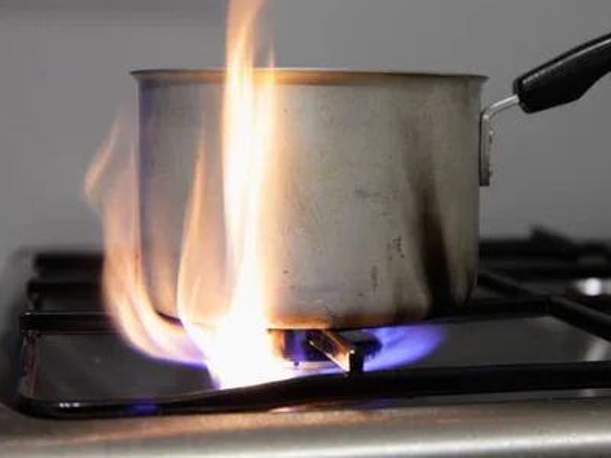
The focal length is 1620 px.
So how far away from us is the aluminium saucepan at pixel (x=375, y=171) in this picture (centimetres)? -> Looks like 71.5 cm.
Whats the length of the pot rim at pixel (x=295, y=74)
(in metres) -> Somewhere around 0.154 m.
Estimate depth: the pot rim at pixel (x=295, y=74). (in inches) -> 27.5 in.
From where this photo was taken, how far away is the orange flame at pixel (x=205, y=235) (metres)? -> That's 0.713 m.
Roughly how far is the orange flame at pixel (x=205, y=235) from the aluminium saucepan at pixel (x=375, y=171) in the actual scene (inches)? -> About 3.1 in apart.
